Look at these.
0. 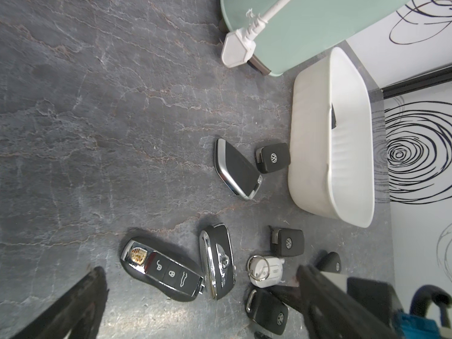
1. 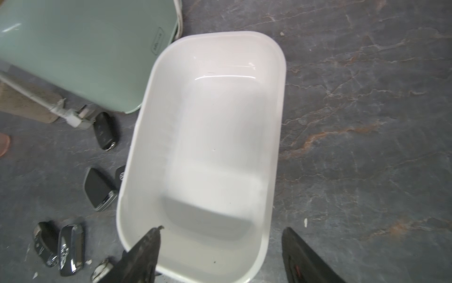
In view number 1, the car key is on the left.
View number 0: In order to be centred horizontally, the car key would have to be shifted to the right.
